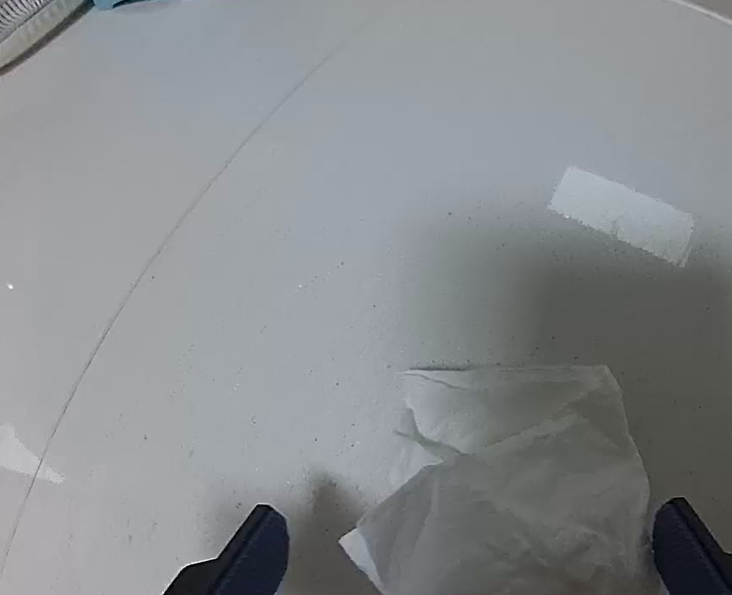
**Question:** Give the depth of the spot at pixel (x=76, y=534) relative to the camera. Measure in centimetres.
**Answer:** 14.8 cm

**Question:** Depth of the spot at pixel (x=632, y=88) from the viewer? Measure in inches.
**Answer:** 7.2 in

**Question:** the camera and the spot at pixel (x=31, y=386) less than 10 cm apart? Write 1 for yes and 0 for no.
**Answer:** 0

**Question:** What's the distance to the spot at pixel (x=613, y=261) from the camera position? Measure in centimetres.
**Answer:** 14.9 cm

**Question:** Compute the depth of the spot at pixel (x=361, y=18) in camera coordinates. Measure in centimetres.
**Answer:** 23.6 cm

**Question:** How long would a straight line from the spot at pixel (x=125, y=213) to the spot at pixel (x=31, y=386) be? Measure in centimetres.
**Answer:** 8.0 cm

